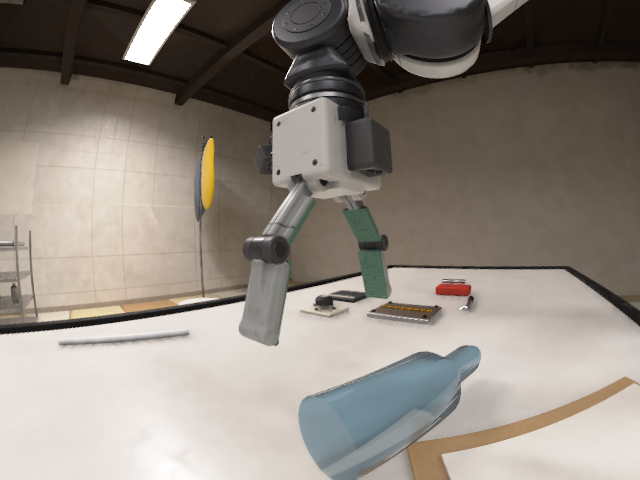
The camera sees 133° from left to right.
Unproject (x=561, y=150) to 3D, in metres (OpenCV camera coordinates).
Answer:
(4.105, -1.521, 3.240)

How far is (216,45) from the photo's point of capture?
329.9 cm

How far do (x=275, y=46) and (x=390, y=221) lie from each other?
3.928m

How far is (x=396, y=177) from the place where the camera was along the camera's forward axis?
5.347 m

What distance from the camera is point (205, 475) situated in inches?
6.92

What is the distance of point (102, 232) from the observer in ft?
12.163

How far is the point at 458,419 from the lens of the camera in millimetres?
250

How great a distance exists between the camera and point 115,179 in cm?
387.1

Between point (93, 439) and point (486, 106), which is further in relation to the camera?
point (486, 106)

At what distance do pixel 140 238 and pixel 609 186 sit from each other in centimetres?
825.6

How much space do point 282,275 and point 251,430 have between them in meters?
0.234

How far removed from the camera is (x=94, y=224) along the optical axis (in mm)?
3589

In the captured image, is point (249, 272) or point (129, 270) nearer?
point (129, 270)

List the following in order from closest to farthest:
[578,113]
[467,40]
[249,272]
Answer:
[467,40], [578,113], [249,272]

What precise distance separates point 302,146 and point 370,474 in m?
0.285

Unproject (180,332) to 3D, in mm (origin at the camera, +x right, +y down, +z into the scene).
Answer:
(-326, 216, 563)

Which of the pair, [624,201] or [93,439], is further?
[624,201]

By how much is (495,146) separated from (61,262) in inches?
302.79

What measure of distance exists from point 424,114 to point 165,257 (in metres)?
5.781

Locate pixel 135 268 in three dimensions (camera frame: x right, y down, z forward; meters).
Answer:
(-3.322, 0.513, 4.184)

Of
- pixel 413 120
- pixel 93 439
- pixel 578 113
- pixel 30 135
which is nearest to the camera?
pixel 93 439

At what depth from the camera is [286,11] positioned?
184 mm

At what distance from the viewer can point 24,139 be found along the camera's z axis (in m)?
2.404
